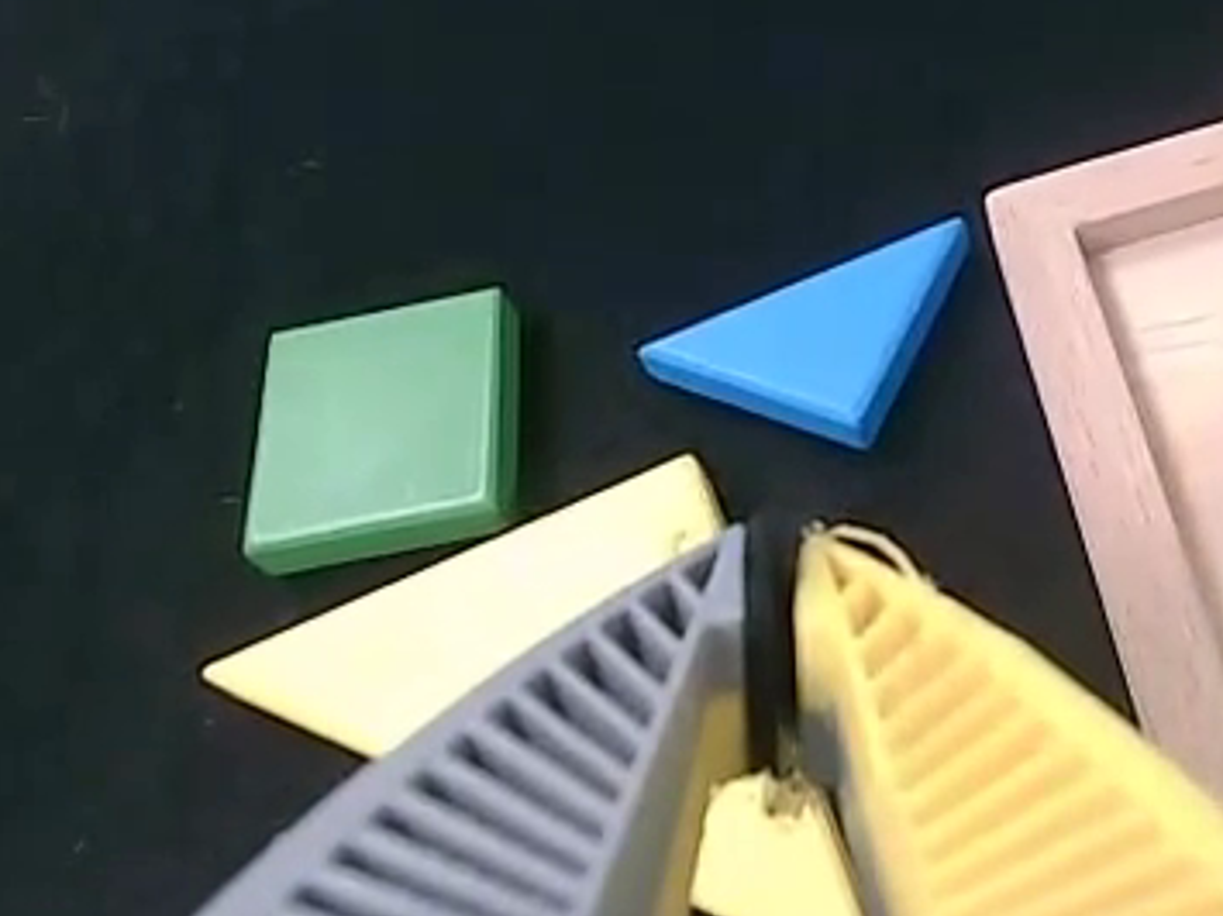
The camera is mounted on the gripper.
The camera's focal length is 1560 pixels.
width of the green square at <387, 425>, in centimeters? about 3.5 centimeters
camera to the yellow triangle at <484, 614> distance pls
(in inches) about 7.4 inches
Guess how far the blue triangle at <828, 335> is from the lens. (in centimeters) about 20.1 centimeters
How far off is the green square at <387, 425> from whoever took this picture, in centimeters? about 20.4 centimeters
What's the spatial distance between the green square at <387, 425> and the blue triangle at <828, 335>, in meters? about 0.059 meters
